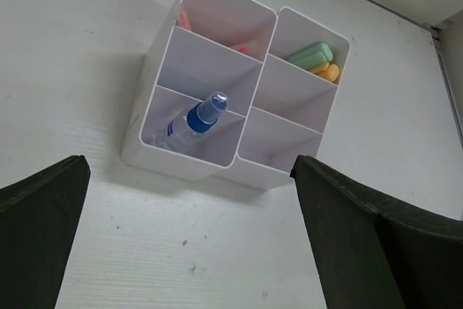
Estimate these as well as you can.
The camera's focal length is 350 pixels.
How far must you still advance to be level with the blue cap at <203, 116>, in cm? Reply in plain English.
Roughly 9.9 cm ahead of the tips.

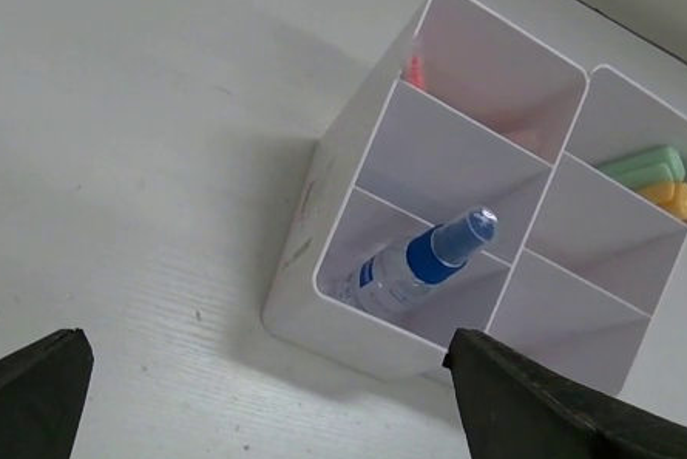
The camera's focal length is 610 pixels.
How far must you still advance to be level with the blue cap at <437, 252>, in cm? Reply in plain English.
Roughly 8.7 cm ahead of the tips.

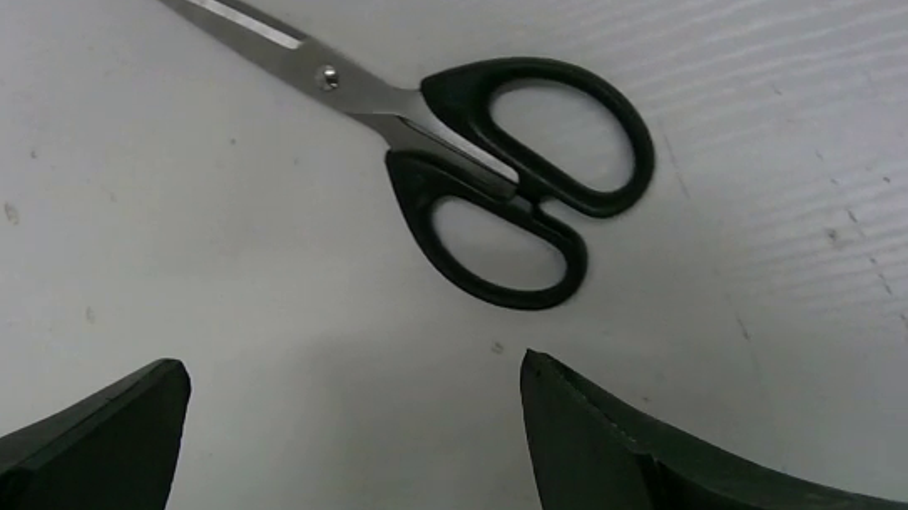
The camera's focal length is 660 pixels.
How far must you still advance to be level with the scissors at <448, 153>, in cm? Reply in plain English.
Roughly 5.6 cm ahead of the tips.

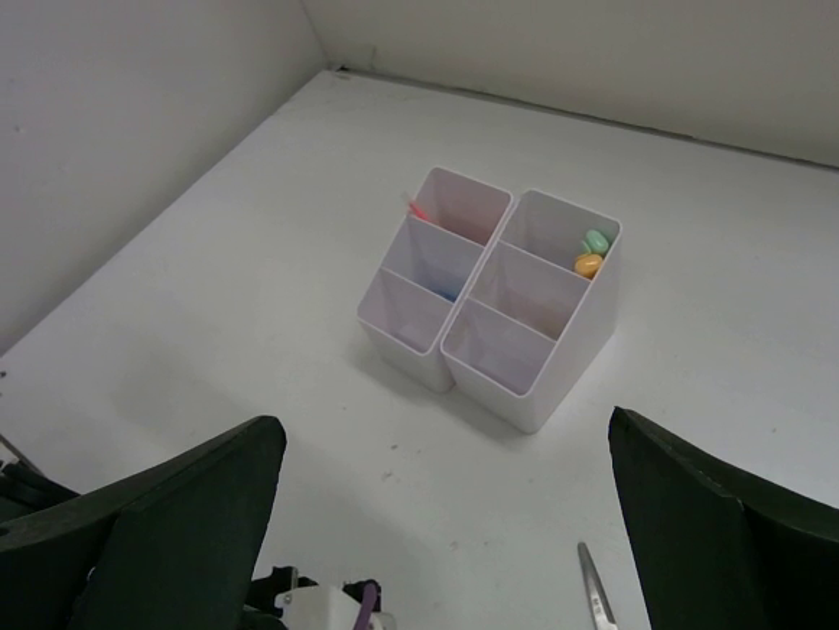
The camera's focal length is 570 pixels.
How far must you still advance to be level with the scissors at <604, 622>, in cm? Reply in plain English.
Roughly 3.1 cm ahead of the tips.

